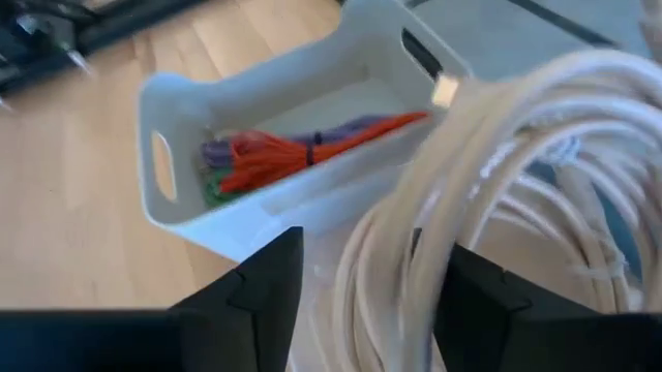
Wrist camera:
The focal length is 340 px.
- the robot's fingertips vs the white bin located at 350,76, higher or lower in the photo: lower
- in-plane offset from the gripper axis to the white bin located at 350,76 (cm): 1 to the right, then 4 up
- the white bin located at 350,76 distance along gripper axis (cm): 22
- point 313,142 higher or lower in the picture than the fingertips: higher
